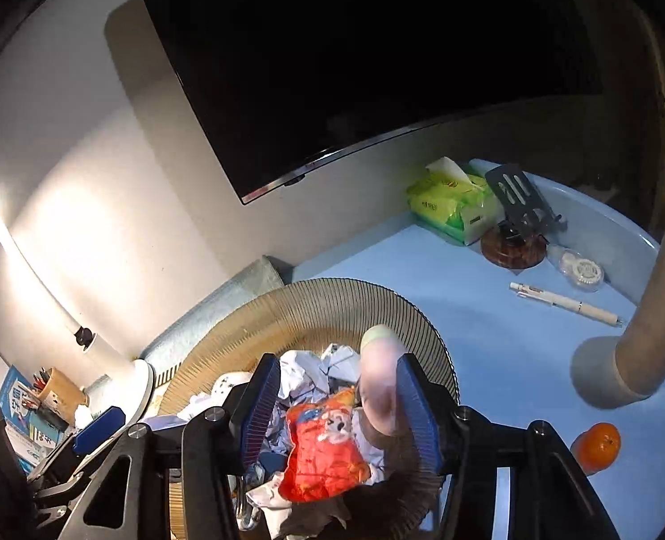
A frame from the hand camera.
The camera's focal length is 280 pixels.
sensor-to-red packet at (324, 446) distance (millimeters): 133
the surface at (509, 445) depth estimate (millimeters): 56
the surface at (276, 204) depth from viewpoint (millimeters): 403
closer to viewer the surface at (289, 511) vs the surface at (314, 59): surface at (289, 511)
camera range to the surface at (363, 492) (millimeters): 124
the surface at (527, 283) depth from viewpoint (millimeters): 258
